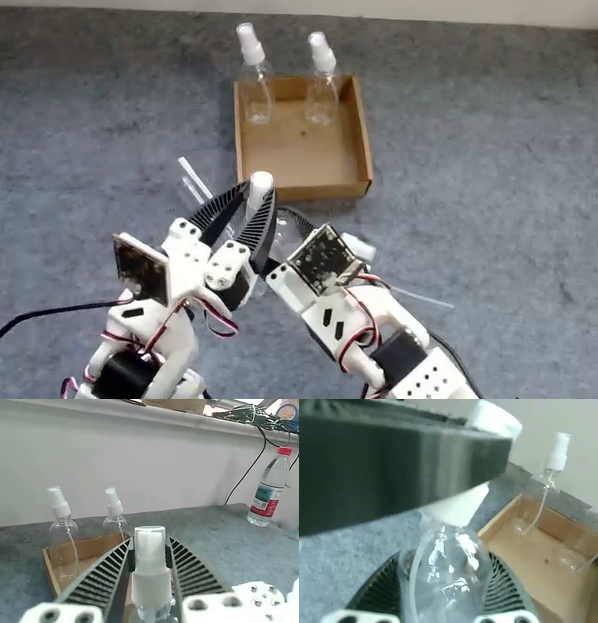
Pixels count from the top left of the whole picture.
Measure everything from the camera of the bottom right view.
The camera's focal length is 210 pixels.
Question: I'd like the distance from the camera to the point at column 539, row 466. Roughly is fine. Write numbers in words.
Answer: Four hundred fifty-nine millimetres.

Question: For this image, determine the depth of the point at column 518, row 565. Roughly is fine. Write numbers in words.
Answer: Two hundred eighty millimetres.

Question: Is the point at column 575, row 599 less than 600 millimetres from the camera? Reply YES or NO.
Answer: YES.

Question: What's the range from the camera to the point at column 407, row 537? Roughly is fine. Write numbers in words.
Answer: Two hundred eighty-three millimetres.

Question: Compared with the point at column 327, row 575, is the point at column 584, row 468 closer to the camera? Reply YES or NO.
Answer: NO.

